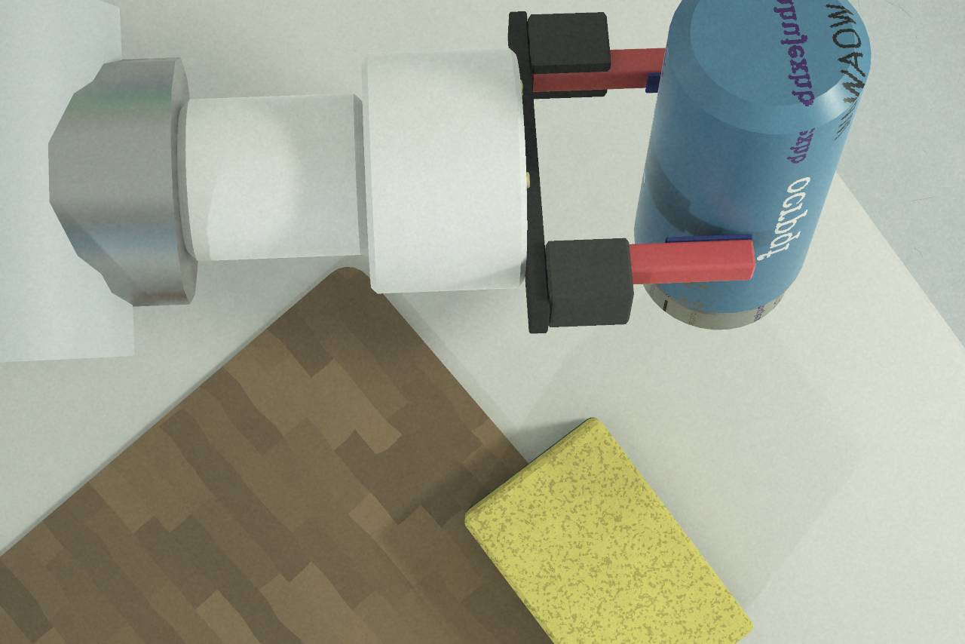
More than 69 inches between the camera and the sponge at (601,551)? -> No.
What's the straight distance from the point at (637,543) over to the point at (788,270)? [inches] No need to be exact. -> 6
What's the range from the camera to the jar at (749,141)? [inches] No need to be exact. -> 23
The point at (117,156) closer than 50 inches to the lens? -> Yes.
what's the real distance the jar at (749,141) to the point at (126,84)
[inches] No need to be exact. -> 8
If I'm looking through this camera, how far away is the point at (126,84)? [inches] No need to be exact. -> 24
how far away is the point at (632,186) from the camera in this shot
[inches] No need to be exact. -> 32
